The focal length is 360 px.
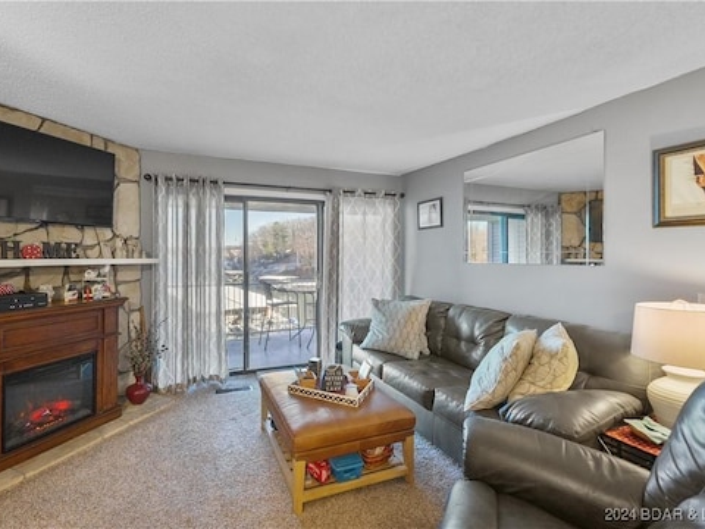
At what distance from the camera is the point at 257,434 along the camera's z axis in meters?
2.62

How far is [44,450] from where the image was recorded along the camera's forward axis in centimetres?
215

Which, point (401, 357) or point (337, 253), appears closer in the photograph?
point (401, 357)

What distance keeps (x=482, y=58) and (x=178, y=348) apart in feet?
10.8

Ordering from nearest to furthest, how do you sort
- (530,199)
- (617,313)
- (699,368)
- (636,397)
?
(699,368) < (636,397) < (617,313) < (530,199)

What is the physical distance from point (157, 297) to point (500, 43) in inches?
127

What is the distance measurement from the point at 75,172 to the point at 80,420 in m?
1.89

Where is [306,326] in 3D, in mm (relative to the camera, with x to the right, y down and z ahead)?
(-577, 745, 4254)

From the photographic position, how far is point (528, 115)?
8.84ft

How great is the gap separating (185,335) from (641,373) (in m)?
3.41

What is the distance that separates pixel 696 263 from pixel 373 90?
6.59 ft

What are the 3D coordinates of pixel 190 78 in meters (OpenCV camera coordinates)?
(-0.91, -1.04, 1.92)

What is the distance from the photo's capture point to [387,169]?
426cm

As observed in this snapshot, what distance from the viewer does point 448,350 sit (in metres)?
3.27

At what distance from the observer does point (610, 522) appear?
130 centimetres

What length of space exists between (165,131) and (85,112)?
0.55 meters

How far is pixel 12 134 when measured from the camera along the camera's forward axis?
2175 millimetres

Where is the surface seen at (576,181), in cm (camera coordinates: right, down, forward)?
(155, -58, 274)

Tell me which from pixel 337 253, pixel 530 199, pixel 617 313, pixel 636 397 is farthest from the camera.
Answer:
pixel 337 253

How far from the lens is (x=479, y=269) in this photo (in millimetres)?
3534

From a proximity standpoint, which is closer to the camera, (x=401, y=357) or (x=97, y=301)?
(x=97, y=301)

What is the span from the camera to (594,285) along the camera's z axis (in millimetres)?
2656

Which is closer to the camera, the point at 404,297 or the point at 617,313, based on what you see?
the point at 617,313
